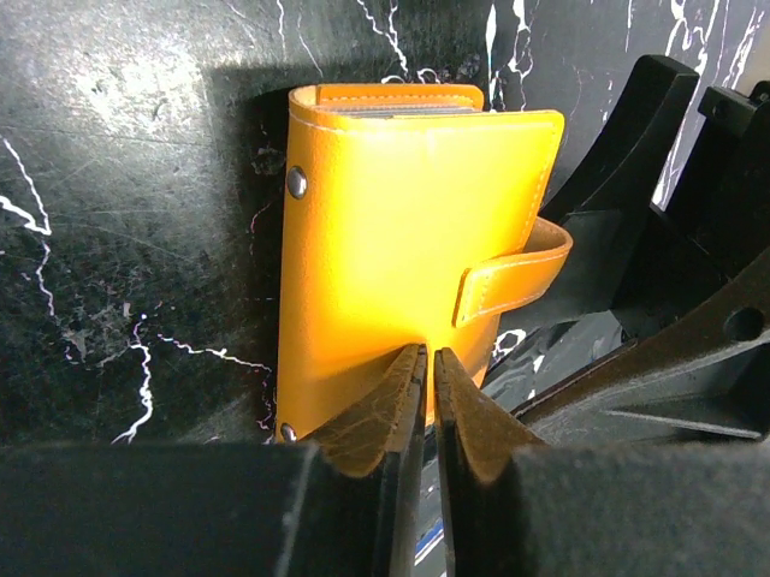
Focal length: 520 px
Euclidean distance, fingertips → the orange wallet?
3.7 cm
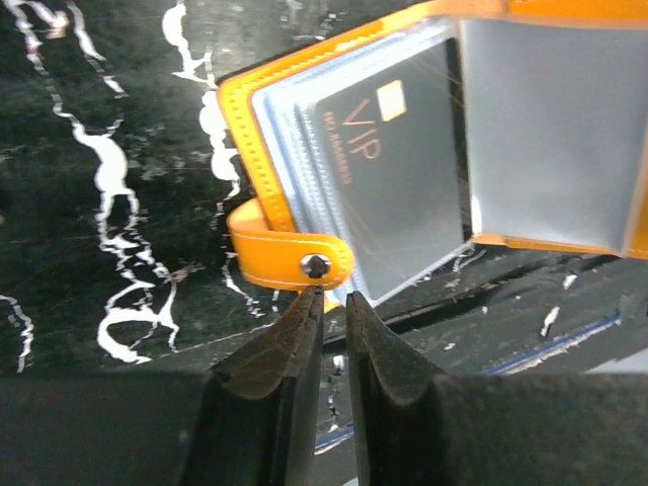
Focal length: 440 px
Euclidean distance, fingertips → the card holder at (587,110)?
10.4 cm
